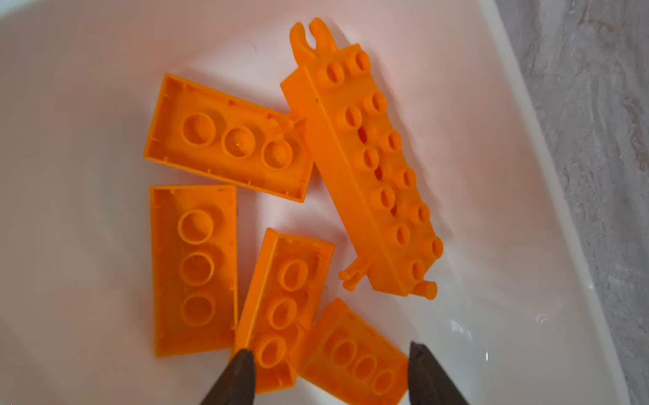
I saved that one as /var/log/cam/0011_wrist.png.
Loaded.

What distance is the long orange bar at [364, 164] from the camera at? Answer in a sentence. Along the camera's viewing axis, the long orange bar at [364, 164] is 0.122 m out.
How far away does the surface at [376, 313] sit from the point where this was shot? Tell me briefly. The surface at [376, 313] sits 0.164 m from the camera.
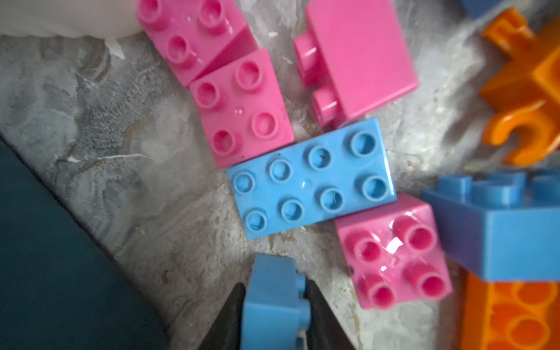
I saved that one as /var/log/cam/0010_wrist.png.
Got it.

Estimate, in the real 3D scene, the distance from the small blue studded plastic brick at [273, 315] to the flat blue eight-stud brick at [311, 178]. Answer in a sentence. Taking depth into account, the small blue studded plastic brick at [273, 315] and the flat blue eight-stud brick at [311, 178] are 0.049 m apart.
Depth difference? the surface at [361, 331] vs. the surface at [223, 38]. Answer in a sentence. The front-to-back separation from the surface at [223, 38] back to the surface at [361, 331] is 0.026 m.
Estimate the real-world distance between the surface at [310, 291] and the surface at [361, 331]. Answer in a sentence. Going straight from the surface at [310, 291] to the surface at [361, 331] covers 0.038 m.
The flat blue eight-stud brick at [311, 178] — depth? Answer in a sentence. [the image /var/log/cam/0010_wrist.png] From the lens, the flat blue eight-stud brick at [311, 178] is about 0.081 m away.
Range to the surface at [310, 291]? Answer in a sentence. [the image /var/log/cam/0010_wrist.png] The camera is separated from the surface at [310, 291] by 0.085 m.
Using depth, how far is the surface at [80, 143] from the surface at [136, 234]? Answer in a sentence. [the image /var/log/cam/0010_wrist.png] The distance separating the surface at [80, 143] and the surface at [136, 234] is roughly 0.055 m.
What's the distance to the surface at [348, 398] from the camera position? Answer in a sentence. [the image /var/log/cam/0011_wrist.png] The surface at [348, 398] has a depth from the camera of 0.143 m.
